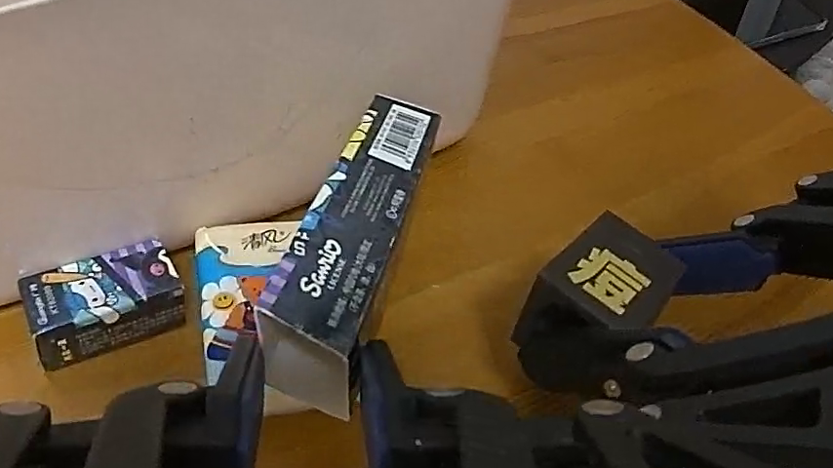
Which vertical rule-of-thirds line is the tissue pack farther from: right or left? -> right
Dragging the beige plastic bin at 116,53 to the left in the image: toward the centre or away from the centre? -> away from the centre
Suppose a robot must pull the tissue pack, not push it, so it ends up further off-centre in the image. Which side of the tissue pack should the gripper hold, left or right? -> left
